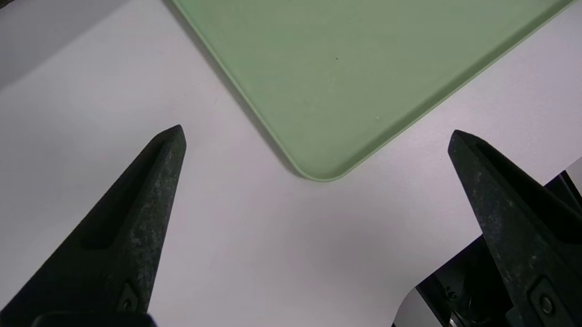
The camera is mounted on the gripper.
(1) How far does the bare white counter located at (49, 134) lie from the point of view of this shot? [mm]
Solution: The camera is 293 mm from the bare white counter located at (49, 134).
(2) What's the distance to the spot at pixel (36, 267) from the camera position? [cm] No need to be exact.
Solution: It's 31 cm away.
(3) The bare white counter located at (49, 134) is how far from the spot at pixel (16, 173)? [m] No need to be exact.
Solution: Around 0.04 m.
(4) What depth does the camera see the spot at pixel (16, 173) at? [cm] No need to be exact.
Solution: 29 cm, roughly.
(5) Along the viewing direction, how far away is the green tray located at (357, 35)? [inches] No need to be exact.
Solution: Its depth is about 12 in.
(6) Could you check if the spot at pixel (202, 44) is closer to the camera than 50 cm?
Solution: Yes.
